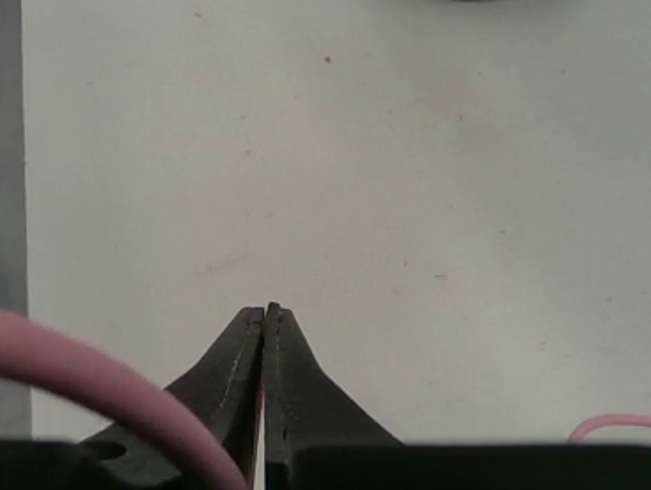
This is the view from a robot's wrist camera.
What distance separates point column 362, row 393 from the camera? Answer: I'd say 307 mm.
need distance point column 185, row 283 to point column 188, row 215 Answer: Approximately 48 mm.
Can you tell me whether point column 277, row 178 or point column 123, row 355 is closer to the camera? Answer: I'd say point column 123, row 355.
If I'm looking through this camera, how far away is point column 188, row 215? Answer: 384 mm, roughly.
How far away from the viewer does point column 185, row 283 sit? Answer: About 353 mm from the camera.
